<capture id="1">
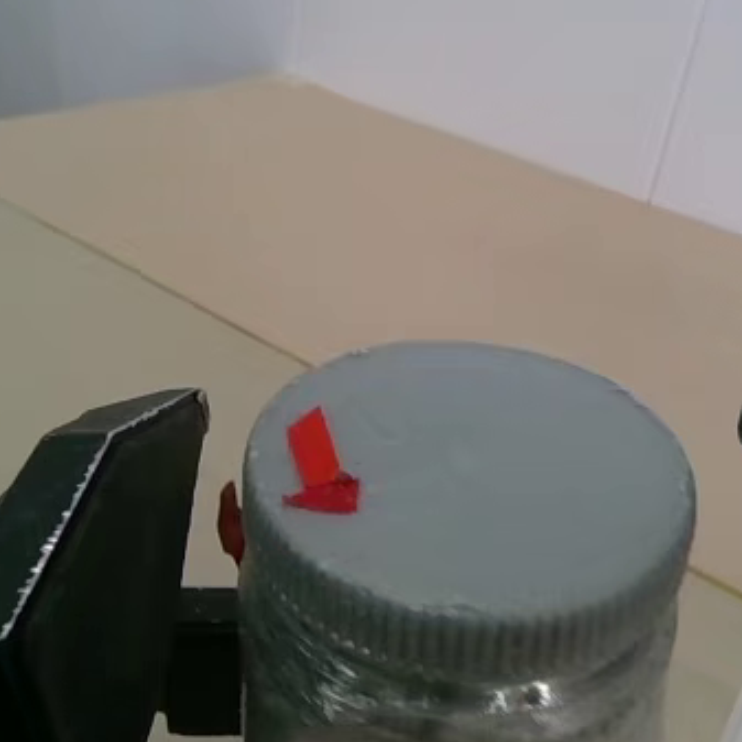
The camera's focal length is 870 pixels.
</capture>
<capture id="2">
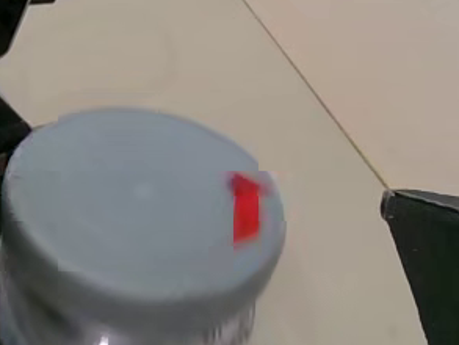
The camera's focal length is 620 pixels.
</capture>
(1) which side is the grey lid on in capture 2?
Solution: left
